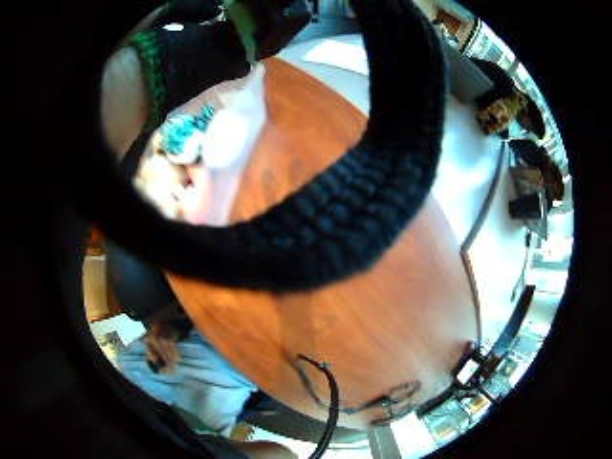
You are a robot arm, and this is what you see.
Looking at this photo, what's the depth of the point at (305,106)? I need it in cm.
26.8 centimetres.
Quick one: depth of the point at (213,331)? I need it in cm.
24.8 centimetres.
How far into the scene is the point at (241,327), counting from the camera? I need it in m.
0.247 metres.
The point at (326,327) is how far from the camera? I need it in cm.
24.0 centimetres.
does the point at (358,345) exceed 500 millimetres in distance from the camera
No.
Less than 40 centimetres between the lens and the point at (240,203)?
Yes.
